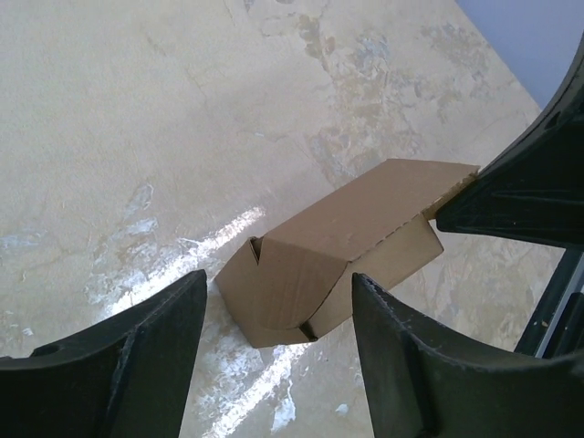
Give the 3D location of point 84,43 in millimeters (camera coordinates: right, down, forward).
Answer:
(-171, -143, 282)

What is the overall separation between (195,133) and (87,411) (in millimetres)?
260

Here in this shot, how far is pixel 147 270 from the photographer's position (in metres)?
0.248

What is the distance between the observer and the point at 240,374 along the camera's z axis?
0.823 ft

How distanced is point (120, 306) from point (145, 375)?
169 mm

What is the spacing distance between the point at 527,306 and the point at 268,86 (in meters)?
0.361

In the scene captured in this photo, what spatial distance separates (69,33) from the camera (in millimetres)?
279

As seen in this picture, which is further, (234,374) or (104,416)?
(234,374)

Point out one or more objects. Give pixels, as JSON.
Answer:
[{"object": "paper box", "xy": [339, 248]}]

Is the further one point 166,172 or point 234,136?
point 234,136

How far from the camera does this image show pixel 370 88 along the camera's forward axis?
15.52 inches

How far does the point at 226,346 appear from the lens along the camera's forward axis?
0.253m

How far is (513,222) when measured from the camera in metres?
0.190

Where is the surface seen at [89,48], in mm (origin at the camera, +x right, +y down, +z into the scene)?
(-167, -139, 282)

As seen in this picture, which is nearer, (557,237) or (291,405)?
(557,237)

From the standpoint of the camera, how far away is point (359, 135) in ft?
1.201

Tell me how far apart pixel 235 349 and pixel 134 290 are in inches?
3.22

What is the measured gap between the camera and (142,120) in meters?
0.280
